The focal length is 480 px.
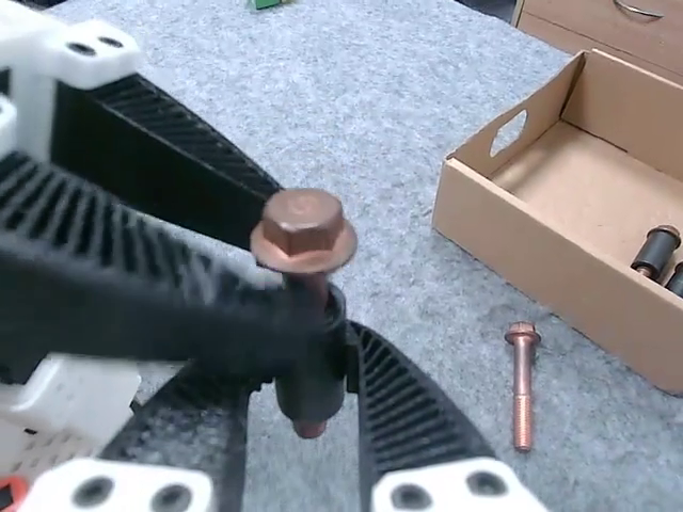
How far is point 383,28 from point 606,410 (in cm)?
42.7

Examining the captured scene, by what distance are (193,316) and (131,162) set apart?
4.4 centimetres

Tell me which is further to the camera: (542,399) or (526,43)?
(526,43)

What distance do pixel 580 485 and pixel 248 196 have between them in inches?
9.58

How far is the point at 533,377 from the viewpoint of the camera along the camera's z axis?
285 millimetres

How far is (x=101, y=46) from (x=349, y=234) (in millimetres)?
68

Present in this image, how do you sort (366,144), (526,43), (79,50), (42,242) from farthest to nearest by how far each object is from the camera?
1. (526,43)
2. (366,144)
3. (79,50)
4. (42,242)

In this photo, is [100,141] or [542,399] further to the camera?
[542,399]

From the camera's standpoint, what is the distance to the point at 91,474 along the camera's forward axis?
0.076 m

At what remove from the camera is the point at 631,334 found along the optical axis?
26.8 cm

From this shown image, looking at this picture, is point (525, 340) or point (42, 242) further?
point (525, 340)

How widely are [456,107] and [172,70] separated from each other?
28.6cm

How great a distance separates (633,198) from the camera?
1.189ft

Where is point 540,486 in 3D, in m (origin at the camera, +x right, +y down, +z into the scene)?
(0.106, 0.123, 0.252)

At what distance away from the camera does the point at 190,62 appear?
0.504 metres

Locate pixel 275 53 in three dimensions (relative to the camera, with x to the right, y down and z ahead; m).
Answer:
(-0.062, -0.205, 0.506)

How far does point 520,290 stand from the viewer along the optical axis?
0.319 metres

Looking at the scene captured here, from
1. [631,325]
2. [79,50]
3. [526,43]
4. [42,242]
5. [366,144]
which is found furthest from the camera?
[526,43]

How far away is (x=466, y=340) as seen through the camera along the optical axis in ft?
0.986

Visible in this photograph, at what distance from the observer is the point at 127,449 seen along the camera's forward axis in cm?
8.3

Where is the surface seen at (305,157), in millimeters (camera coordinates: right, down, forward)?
(-25, -78, 407)

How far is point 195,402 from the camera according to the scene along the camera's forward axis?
9.6 cm

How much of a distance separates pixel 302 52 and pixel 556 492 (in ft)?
1.452
